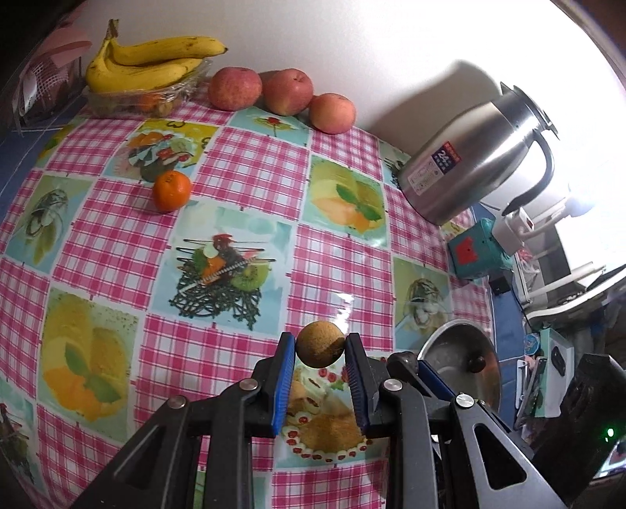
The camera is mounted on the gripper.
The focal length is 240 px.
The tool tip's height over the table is 8.3 cm.
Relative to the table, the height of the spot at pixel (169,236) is 0.0 cm.
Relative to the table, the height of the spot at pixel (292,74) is 6.4 cm.
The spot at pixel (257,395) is 11.9 cm above the table.
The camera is 20.7 cm above the table.
